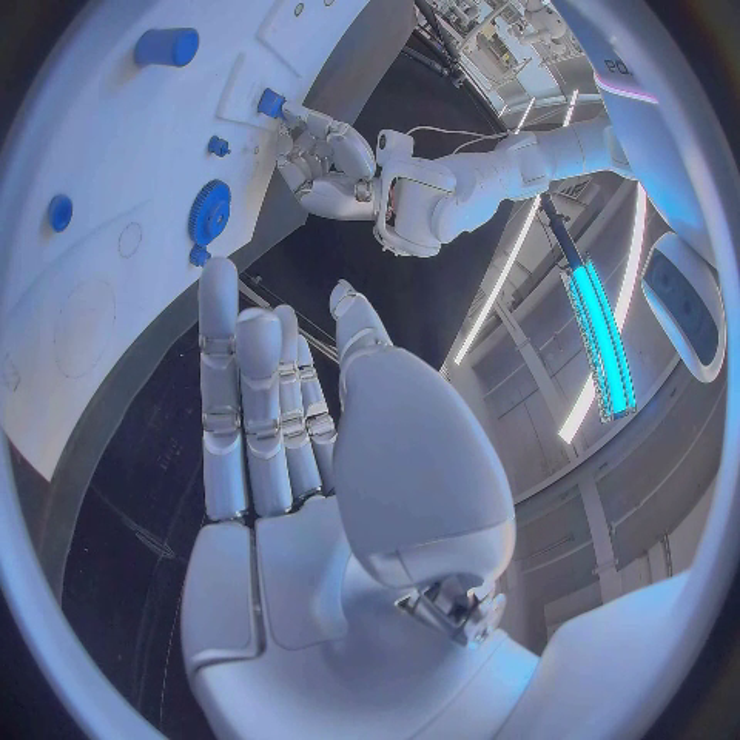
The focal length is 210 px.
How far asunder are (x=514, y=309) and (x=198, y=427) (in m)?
3.365

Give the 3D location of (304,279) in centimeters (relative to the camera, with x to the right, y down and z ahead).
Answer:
(-33.5, -41.3, 113.1)

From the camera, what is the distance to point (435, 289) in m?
1.081

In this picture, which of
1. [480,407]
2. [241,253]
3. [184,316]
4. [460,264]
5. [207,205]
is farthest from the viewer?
[480,407]

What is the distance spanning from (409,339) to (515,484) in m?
2.032

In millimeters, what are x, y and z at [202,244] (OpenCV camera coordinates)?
(-177, -111, 174)

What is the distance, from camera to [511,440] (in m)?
2.131

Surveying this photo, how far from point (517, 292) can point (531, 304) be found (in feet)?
1.235

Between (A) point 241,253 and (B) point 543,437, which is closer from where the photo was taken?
(A) point 241,253

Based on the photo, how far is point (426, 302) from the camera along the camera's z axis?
1.128 metres

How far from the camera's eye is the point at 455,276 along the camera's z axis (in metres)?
1.035

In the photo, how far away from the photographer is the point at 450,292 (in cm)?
108.0

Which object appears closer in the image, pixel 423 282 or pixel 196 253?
pixel 196 253

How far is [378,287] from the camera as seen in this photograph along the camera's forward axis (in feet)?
3.655

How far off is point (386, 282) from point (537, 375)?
177.4cm

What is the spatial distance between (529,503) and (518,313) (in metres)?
1.962

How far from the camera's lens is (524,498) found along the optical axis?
1.351 meters

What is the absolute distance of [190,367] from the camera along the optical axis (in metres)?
0.661

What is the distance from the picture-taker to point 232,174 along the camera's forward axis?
0.174m

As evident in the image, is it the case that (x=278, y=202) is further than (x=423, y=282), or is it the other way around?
(x=423, y=282)

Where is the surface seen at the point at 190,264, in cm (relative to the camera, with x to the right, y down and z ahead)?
(-20.5, -10.0, 18.5)

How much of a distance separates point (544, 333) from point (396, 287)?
222.7cm

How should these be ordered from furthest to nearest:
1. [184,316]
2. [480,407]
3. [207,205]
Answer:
1. [480,407]
2. [184,316]
3. [207,205]
